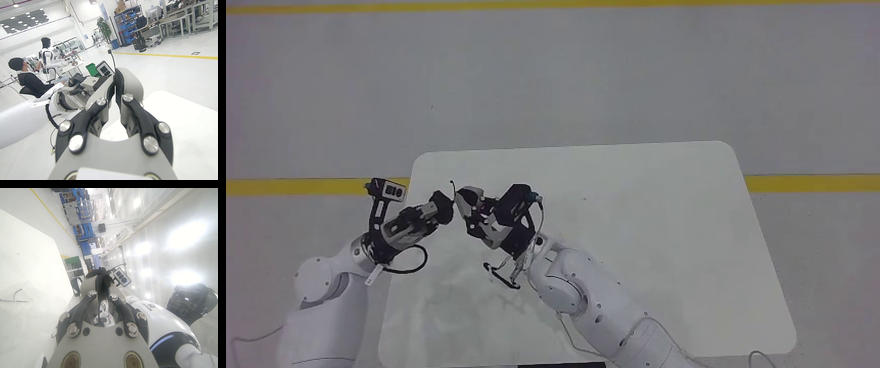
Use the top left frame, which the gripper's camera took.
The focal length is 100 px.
Hey, which is nearer the camera, the point at (167, 136) or the point at (116, 2)?

the point at (167, 136)

Measure the point at (165, 13) to the point at (153, 84), straight line. No need to be exact.

332 cm

So how far away from us is the point at (156, 38) in this picture? No need to be exact.

364 cm

Next: the point at (153, 84) or the point at (187, 6), which is closer to the camera?

the point at (153, 84)

Which is farther away in this picture, the point at (198, 20) or the point at (165, 13)?

the point at (165, 13)

